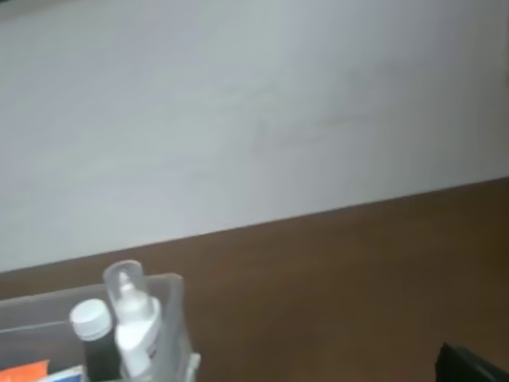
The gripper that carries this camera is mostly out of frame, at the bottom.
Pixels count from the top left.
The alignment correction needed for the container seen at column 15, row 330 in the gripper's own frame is 19.0 centimeters left and 22.2 centimeters down.
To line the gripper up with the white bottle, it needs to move 4.8 centimeters left.
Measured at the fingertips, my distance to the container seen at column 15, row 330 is 40.9 centimeters.
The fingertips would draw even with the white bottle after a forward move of 20.9 centimeters.
